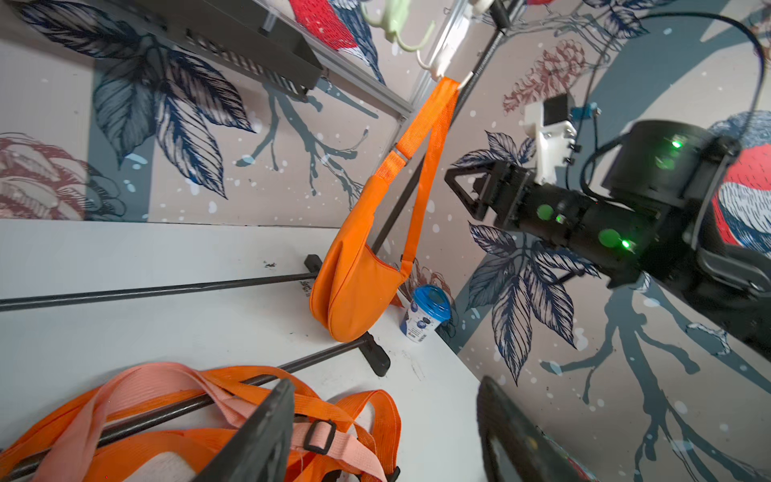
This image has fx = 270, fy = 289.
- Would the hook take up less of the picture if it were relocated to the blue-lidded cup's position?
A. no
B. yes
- B
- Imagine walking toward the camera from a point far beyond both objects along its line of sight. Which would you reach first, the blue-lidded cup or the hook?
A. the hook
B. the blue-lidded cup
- B
